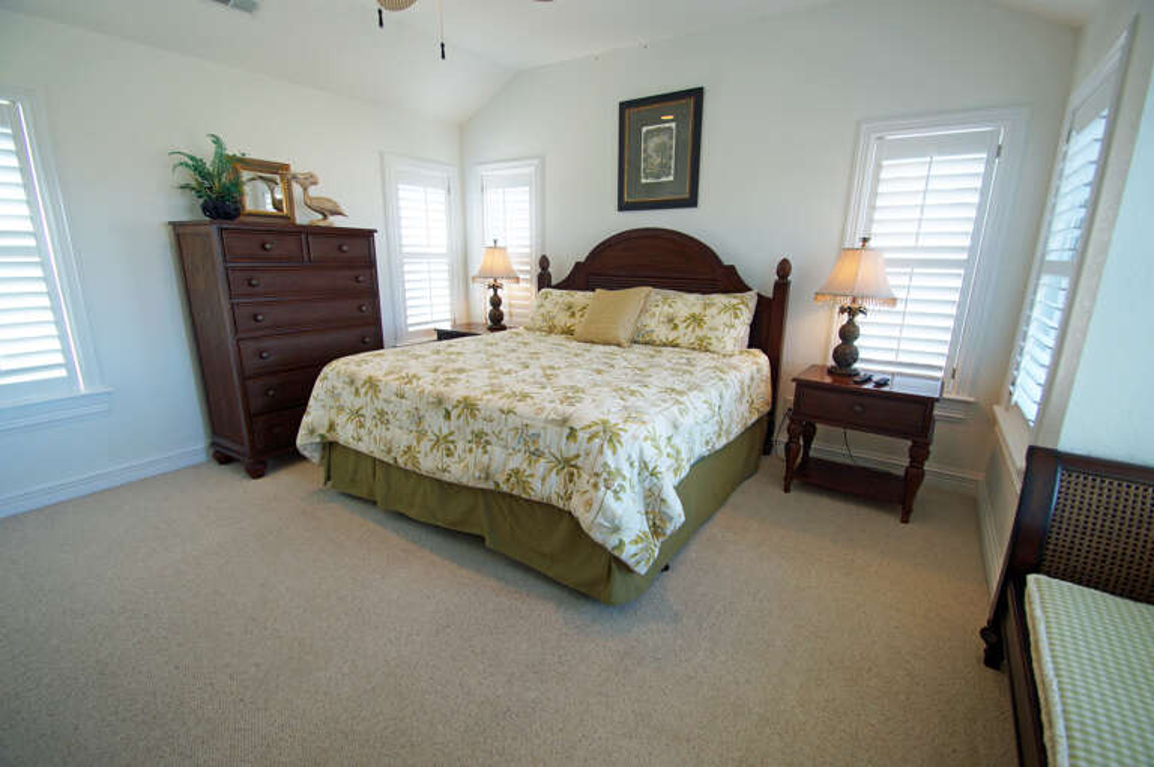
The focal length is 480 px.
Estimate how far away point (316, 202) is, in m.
3.134
